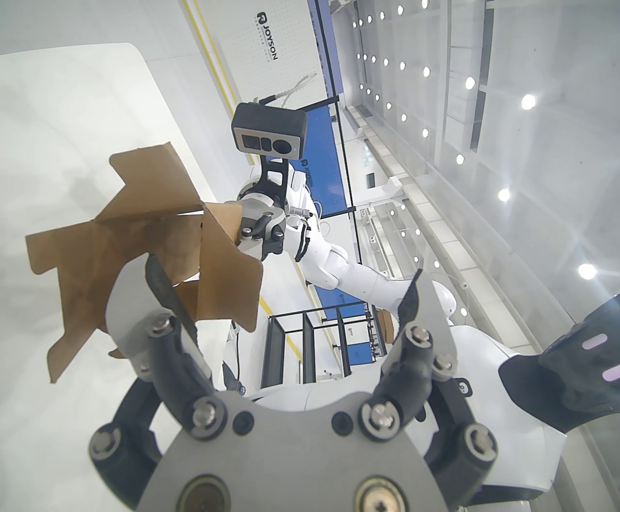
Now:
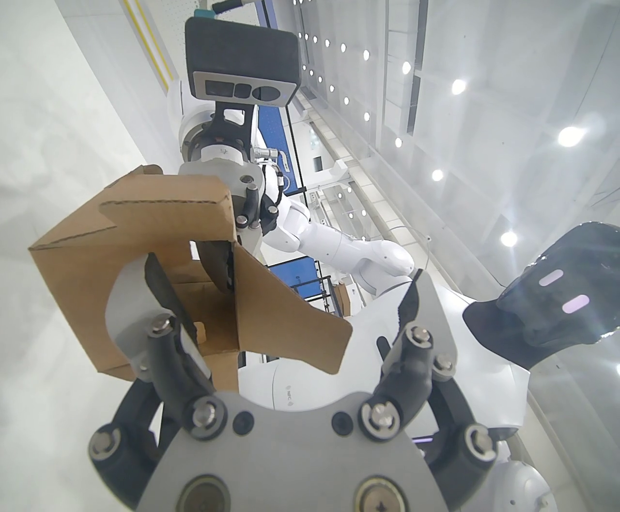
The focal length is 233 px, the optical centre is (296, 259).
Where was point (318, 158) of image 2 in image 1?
[371, 174]
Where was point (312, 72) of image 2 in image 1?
[369, 91]
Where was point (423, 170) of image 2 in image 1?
[488, 189]
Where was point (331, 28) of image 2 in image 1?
[390, 47]
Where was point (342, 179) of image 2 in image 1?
[395, 196]
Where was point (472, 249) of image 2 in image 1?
[544, 279]
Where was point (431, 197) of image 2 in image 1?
[496, 218]
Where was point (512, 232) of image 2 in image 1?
[590, 264]
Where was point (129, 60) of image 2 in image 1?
[202, 94]
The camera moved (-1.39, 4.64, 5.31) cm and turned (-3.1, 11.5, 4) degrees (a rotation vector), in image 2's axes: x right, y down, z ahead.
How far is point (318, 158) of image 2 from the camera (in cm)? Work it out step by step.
In image 1: (371, 174)
Lens distortion: small
Corrected for the turn = (371, 174) rotated by (3.1, -11.5, -4) degrees = (317, 160)
Disparity in y = 160 − 158 = 2 px, too small to triangulate
Depth ≈ 649.2 cm
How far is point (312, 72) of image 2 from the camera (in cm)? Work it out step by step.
In image 1: (369, 91)
Lens distortion: too large to triangulate
Depth ≈ 658.8 cm
